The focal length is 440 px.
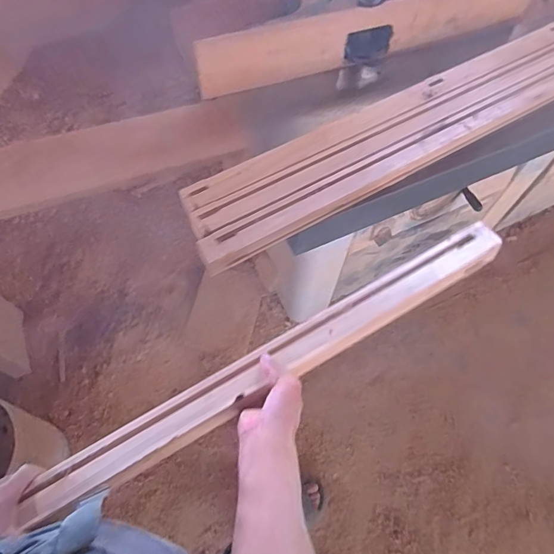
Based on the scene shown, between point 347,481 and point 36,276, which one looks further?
point 36,276

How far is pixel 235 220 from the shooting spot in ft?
2.514

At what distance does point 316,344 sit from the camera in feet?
2.038

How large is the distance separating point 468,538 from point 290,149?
1.195 metres

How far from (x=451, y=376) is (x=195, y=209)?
1118mm

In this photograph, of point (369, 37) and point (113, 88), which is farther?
point (113, 88)

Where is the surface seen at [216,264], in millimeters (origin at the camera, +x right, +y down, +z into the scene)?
(-101, -20, 746)

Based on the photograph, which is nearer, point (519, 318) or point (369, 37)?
point (369, 37)

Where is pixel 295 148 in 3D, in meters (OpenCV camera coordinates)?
(0.034, -0.241, 0.832)

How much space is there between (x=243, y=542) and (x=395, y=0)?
1007mm

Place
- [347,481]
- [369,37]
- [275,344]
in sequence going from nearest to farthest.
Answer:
1. [275,344]
2. [369,37]
3. [347,481]

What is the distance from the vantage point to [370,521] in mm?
1298

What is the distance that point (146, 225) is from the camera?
1690 millimetres

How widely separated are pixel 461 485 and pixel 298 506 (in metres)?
1.097

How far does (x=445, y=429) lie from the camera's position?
141.7cm

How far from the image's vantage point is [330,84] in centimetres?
98.8

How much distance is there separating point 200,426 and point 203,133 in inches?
22.84

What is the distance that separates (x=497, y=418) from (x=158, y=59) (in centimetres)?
161.3

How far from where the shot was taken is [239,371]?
23.72 inches

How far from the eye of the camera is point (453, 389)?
1.473m

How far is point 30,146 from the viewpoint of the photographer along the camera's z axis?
0.894 metres

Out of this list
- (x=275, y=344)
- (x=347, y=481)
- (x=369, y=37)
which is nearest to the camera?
(x=275, y=344)

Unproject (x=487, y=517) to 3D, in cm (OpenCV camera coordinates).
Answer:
(61.3, 70.1, 129.4)
